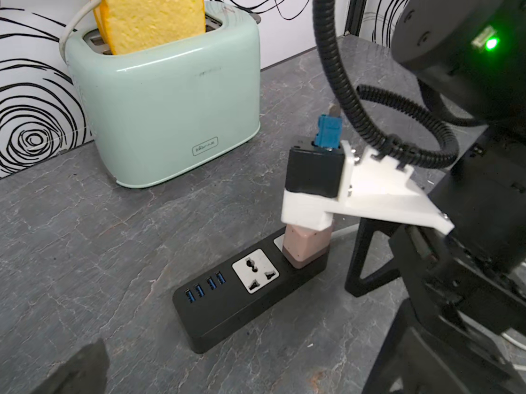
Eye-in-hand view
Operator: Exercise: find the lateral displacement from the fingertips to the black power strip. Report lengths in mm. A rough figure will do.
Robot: 4 mm to the right, roughly.
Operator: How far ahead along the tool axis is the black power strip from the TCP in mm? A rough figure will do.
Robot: 161 mm along the approach axis.
